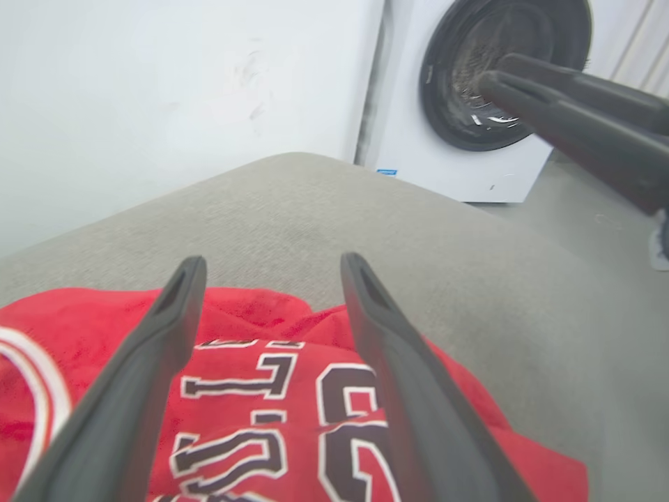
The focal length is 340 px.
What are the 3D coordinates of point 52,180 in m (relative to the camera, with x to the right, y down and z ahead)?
(-0.401, -0.100, 0.429)

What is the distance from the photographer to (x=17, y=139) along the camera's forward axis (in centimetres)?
37.6

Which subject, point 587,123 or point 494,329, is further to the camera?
point 494,329

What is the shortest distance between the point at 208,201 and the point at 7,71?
0.28m

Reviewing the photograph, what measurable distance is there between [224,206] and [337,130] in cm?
56.2

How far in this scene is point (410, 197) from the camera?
1.702ft

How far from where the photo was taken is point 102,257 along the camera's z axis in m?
0.31

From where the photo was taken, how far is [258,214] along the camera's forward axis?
0.42 meters

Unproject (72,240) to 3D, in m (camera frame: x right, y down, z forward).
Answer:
(-0.285, -0.011, 0.334)

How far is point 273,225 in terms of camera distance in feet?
1.30

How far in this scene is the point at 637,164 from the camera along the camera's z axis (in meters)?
0.20

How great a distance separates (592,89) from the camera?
0.20 m

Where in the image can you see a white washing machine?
[473, 160]

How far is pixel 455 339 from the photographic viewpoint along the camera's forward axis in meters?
0.30

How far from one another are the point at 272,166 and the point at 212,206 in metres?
0.18

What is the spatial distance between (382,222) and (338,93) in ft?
1.73

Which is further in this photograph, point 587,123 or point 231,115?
point 231,115

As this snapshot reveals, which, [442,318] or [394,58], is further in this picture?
[394,58]

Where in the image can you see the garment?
(263,391)
